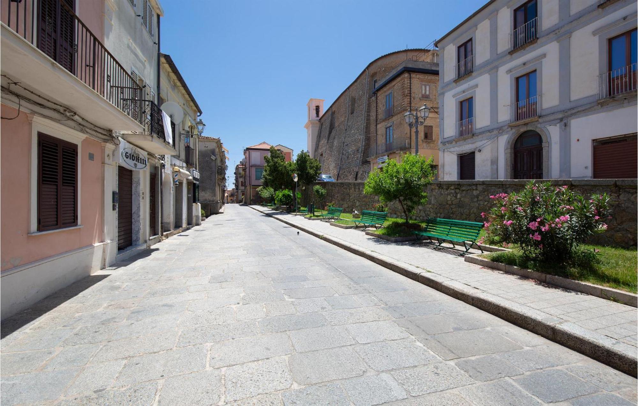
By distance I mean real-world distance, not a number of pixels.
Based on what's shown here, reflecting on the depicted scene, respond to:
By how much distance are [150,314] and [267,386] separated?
245 centimetres

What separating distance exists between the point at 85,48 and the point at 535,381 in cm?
839

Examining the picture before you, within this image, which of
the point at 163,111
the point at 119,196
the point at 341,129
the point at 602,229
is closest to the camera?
the point at 602,229

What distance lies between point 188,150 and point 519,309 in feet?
56.1

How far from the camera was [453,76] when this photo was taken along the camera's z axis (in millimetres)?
18938

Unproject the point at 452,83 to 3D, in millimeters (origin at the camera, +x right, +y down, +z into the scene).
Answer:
(8314, -7478, 18891)

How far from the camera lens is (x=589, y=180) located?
24.2 ft

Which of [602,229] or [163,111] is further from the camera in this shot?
[163,111]

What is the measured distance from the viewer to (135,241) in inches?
365

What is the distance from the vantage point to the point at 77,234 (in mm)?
5918

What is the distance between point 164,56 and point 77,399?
1271 centimetres

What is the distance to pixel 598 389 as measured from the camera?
8.15 feet

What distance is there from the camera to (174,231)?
13.6m

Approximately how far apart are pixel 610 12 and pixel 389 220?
11516mm

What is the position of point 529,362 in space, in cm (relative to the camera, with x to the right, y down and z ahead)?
(198, 151, 286)

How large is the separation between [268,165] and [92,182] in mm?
22353

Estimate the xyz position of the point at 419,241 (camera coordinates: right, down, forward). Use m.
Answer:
(3.17, 1.21, 9.56)

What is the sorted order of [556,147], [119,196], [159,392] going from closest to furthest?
[159,392], [119,196], [556,147]

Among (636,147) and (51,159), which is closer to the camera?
(51,159)

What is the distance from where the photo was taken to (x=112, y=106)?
560 centimetres

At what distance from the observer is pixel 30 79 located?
13.7 ft

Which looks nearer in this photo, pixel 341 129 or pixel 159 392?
pixel 159 392

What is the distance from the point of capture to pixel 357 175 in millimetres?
35062
